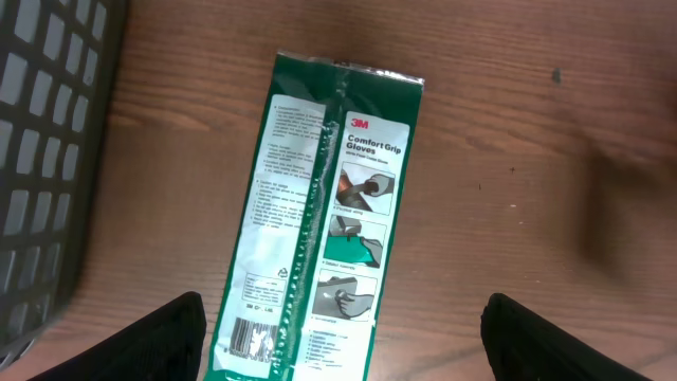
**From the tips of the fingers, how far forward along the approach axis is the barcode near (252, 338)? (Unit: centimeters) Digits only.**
12.6

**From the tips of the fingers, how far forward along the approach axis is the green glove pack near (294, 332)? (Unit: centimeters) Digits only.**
13.1

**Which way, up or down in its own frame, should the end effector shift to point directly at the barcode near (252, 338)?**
down

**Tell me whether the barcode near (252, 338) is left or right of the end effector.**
left

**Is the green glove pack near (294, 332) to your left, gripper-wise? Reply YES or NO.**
YES

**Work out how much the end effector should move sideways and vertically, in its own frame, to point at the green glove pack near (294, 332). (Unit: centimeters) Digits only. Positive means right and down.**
(-3.8, 15.7)

